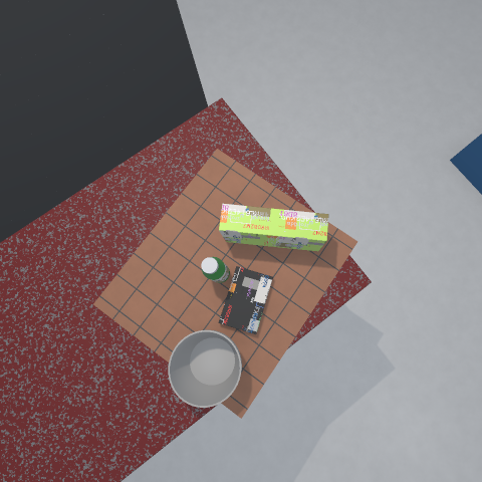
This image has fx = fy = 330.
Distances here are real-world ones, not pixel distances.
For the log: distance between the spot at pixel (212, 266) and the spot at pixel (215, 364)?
9.2 in

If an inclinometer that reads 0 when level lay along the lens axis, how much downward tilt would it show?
77°

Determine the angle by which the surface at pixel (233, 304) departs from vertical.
90°

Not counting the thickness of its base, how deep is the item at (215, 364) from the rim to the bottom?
3.4 in

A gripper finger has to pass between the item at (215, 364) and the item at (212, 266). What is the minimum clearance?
3.8 in

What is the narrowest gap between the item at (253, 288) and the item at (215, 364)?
0.8 in

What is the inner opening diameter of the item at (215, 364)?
5.2 in

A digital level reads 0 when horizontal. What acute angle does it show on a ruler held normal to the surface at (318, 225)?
90°

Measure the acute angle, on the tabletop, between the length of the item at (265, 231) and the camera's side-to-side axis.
7°

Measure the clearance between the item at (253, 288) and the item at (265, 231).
2.2 in

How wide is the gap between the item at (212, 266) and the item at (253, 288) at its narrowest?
0.4 in

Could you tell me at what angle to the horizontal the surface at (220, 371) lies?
0°

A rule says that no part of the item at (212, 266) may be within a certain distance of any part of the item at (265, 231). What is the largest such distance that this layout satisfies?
2.0 in

